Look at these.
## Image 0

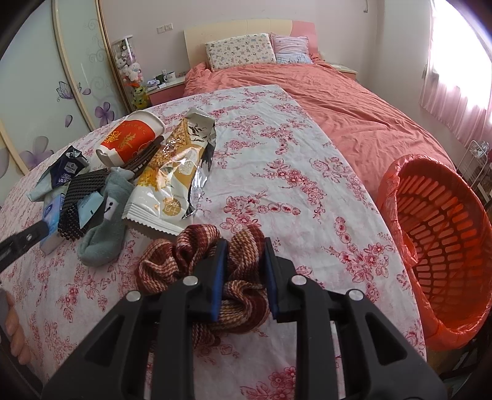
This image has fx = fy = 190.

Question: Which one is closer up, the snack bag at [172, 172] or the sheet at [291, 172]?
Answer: snack bag

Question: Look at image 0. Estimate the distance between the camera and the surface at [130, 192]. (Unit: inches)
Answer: 5.9

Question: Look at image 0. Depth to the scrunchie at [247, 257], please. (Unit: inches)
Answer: 3.9

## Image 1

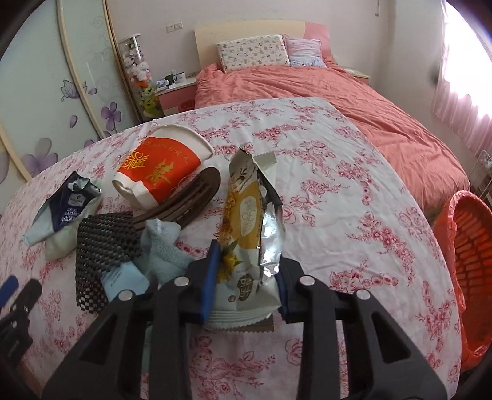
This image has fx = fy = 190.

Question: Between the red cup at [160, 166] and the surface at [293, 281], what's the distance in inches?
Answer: 5.5

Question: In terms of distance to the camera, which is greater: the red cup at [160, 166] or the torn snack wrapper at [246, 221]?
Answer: red cup

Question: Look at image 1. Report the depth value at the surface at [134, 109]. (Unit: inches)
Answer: 70.9

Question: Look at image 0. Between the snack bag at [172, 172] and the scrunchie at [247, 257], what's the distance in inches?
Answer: 3.7

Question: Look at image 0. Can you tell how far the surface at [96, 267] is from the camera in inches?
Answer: 4.9

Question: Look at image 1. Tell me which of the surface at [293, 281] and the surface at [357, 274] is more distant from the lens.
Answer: surface at [357, 274]

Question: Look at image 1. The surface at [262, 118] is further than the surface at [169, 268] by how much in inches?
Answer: 6.3

